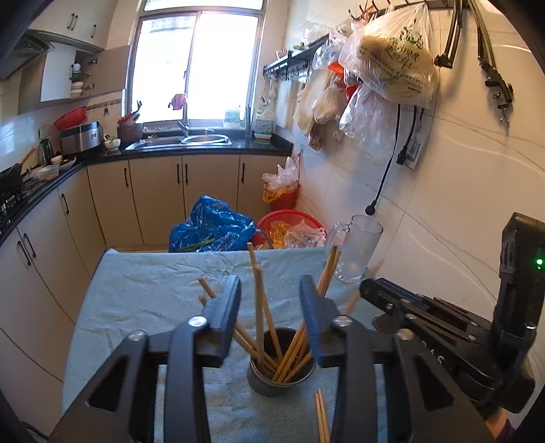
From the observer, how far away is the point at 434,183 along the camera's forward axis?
41.8 cm

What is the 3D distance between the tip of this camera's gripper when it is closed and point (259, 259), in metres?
0.380

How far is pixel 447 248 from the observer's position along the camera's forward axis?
386 mm

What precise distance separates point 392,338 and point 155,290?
428 millimetres

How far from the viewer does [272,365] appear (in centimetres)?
22.2

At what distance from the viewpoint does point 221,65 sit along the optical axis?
1352 mm

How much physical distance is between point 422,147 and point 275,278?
526mm

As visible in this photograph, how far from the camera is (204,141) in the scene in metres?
1.348

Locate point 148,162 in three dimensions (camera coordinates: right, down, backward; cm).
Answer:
(-75.8, -40.5, -109.8)

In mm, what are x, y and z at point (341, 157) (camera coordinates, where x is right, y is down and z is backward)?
(298, -294, -811)

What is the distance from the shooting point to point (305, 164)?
1.144m

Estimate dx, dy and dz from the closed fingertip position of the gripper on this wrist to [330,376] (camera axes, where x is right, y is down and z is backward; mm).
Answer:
(99, 214, -144)

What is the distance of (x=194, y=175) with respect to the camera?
1237 mm

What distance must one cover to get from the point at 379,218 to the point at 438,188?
0.824 ft

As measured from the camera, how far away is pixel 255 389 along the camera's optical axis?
0.239m

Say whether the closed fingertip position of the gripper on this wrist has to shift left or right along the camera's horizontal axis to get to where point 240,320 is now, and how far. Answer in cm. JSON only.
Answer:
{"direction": "left", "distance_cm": 5.6}

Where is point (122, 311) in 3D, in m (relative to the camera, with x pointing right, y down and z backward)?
(-0.288, 0.163, -0.307)

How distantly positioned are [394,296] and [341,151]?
0.793 m

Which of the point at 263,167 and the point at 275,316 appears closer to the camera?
the point at 275,316

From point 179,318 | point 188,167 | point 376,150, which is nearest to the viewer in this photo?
point 179,318

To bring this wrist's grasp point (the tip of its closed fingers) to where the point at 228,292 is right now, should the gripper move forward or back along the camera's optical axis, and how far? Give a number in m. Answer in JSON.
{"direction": "back", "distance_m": 0.023}

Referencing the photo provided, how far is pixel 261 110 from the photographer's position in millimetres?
1484

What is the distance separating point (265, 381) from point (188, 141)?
146.5 centimetres

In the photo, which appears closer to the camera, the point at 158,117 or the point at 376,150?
the point at 376,150

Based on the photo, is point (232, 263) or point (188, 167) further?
point (188, 167)

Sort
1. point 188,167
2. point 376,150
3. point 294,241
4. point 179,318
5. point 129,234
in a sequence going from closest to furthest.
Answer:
1. point 179,318
2. point 376,150
3. point 294,241
4. point 188,167
5. point 129,234

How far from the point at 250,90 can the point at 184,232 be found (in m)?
1.423
